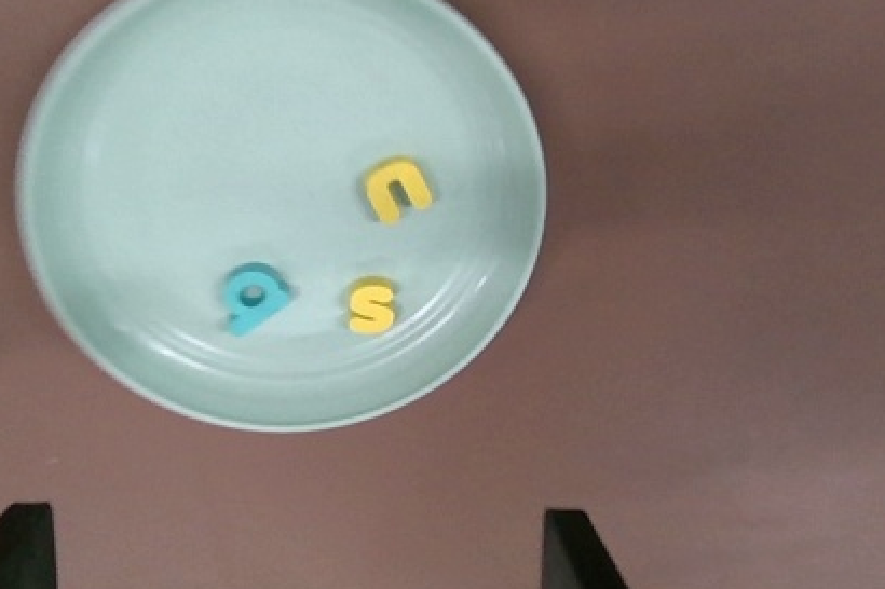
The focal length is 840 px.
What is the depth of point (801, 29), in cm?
32.6
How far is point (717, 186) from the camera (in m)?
0.354
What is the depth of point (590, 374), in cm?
39.2
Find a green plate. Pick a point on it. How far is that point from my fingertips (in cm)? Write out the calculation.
Where the fingertips would meet: pixel (306, 527), depth ~ 16.4 cm
Green plate: pixel (210, 128), depth ~ 32.3 cm
Forward = object depth - fingertip depth = 32.3 - 16.4 = 15.9 cm
Right of the fingertips ~ -4.8 cm
Down from the fingertips ~ -9.7 cm
Total distance = sqrt(forward**2 + right**2 + down**2) = sqrt(15.9**2 + (-4.8)**2 + (-9.7)**2) = 19.2 cm
